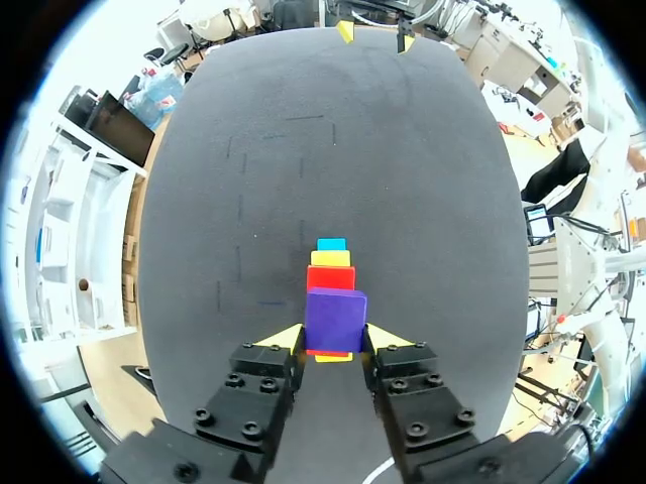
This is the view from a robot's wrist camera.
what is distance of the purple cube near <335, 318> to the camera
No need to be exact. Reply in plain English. The purple cube near <335, 318> sits about 11 centimetres away.
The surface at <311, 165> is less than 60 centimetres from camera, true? yep
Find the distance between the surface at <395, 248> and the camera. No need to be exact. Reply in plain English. 26 centimetres, roughly.
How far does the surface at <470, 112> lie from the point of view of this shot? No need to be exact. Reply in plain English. Maybe 29 centimetres.
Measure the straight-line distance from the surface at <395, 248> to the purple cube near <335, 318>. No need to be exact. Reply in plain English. I'd say 17 centimetres.
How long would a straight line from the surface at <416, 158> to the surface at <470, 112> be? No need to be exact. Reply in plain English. About 20 centimetres.
